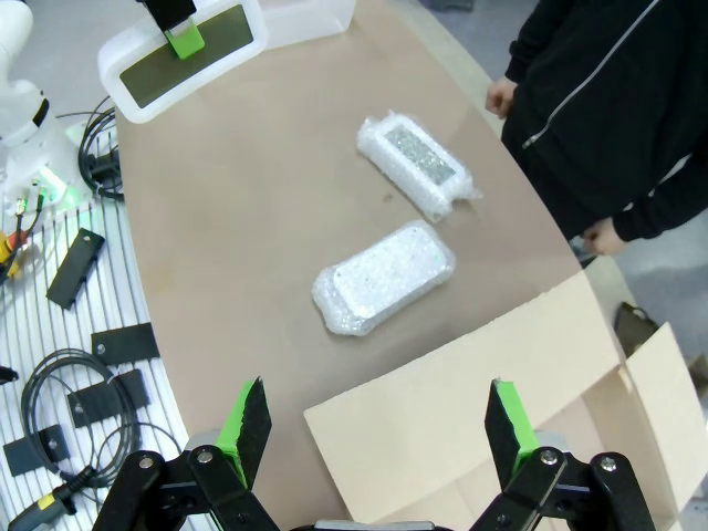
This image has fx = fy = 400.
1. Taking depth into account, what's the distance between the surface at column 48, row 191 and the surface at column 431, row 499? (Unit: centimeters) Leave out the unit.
84.5
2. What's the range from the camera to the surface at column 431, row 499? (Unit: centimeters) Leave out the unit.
43.2
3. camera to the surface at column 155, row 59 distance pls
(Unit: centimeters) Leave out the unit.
24.2
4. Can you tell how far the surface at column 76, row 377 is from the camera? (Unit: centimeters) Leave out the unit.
54.6
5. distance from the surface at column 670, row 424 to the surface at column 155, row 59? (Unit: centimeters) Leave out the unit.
66.3
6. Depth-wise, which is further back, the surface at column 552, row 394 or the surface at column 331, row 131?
surface at column 331, row 131
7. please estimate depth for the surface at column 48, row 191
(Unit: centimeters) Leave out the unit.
61.7
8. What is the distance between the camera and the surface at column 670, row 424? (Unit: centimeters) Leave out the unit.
36.9
